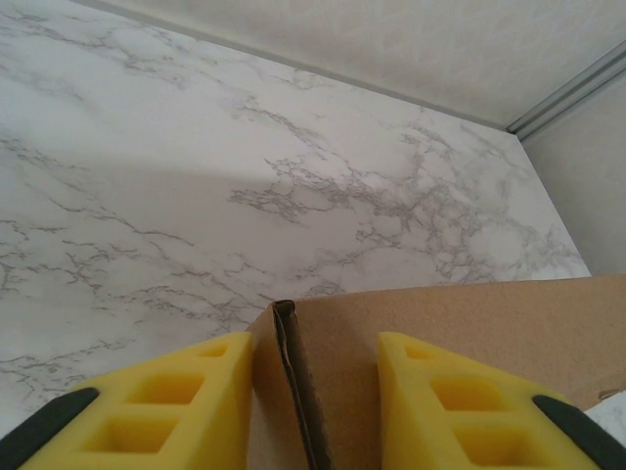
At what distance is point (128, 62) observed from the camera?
29.5 centimetres

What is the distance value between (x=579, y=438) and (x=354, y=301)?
5.9 cm

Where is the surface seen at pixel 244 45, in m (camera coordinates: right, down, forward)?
(-0.070, -0.195, 0.395)

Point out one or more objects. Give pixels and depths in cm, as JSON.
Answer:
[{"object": "cardboard", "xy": [469, 323], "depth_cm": 12.1}]

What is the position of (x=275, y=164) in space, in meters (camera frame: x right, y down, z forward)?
(-0.031, -0.058, 0.327)

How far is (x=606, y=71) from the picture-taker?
1.920ft

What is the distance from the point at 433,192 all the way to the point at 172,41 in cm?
30.7

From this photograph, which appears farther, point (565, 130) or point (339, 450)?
point (565, 130)

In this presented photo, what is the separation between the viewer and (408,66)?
49.6 centimetres

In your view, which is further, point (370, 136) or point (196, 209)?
point (370, 136)

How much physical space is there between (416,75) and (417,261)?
0.939 feet

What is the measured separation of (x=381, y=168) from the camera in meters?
0.41

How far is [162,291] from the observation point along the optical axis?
9.08 inches

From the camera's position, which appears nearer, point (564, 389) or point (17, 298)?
point (564, 389)

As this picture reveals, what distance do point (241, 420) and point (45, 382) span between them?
0.15 m

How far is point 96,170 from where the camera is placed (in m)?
0.24

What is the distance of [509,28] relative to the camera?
476 mm

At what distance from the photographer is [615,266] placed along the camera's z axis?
583mm
